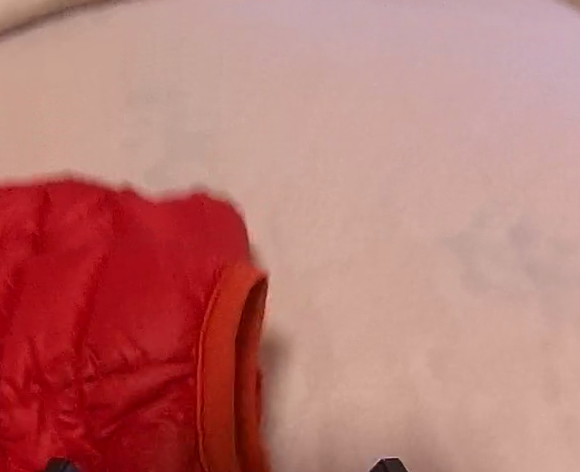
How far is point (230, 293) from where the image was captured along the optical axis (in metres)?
0.137

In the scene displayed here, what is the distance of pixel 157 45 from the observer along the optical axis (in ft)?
1.350

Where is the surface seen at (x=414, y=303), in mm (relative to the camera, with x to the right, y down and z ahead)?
(55, 29, 222)

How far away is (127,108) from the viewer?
34.4 centimetres

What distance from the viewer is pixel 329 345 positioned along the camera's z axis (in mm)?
209

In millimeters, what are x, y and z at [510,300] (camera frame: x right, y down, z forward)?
(103, 26, 222)

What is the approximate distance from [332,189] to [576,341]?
0.476ft

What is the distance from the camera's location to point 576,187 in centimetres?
27.7

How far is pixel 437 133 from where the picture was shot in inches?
12.20

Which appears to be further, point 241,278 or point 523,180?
point 523,180

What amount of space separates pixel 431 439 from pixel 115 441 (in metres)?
0.119

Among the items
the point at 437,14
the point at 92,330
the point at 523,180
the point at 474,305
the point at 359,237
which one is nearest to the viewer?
the point at 92,330

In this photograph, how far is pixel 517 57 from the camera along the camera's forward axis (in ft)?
1.274

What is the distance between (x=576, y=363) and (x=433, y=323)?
0.069 metres

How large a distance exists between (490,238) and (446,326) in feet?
0.202

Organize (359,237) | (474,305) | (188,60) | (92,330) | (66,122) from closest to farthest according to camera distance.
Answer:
(92,330) < (474,305) < (359,237) < (66,122) < (188,60)

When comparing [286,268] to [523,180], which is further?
[523,180]

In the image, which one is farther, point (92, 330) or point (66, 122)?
point (66, 122)

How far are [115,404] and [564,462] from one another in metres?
0.168

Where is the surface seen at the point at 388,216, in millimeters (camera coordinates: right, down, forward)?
(50, -11, 260)

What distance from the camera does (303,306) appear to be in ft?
0.731

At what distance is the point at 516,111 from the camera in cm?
33.0
